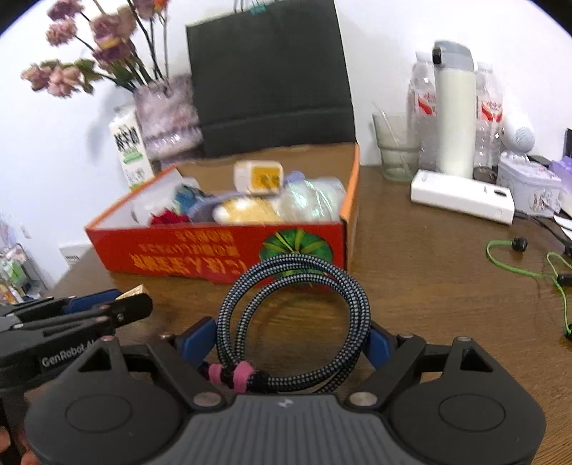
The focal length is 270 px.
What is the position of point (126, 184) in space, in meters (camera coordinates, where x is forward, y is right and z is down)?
(0.634, -0.456, -0.209)

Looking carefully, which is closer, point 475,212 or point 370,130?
point 475,212

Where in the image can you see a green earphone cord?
(516, 270)

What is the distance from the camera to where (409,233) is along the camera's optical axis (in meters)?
0.277

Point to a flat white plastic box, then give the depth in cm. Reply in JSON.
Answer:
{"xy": [461, 197], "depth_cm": 28.0}

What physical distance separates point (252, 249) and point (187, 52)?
496 mm

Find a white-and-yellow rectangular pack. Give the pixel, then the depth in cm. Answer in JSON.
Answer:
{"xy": [259, 178], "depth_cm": 26.1}

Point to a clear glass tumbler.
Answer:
[397, 150]

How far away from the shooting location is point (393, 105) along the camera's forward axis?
416 mm

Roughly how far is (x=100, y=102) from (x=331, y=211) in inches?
27.87

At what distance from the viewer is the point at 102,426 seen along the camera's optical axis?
0.037 m

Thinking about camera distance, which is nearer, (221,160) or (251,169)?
(251,169)

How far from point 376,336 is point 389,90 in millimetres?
478

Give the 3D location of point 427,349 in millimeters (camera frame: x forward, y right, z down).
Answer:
(83, 51, 33)

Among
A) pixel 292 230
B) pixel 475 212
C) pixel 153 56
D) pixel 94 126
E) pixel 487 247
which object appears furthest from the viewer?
pixel 94 126

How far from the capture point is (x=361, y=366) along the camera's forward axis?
6.26 inches

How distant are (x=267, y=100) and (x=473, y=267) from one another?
1.192ft

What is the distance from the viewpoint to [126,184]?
63.6cm

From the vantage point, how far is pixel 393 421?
46mm

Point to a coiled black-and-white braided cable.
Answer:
[293, 315]

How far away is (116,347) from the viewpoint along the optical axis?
0.073 m

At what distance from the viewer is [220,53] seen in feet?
1.066
